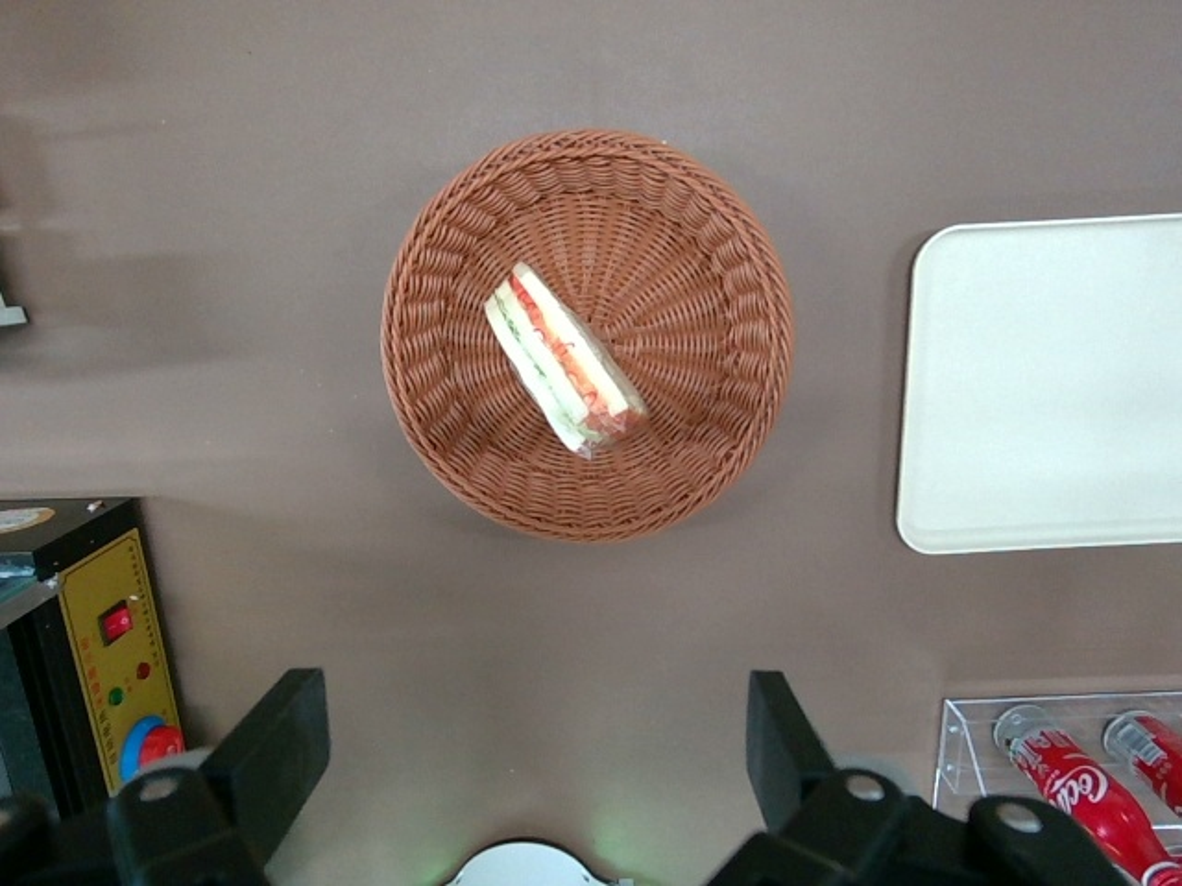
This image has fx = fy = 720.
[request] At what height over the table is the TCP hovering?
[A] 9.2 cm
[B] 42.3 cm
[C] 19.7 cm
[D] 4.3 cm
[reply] B
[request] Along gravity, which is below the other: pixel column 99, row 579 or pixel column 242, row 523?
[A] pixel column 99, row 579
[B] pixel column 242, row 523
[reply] B
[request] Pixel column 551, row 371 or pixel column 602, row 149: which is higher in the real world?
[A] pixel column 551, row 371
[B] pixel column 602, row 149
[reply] A
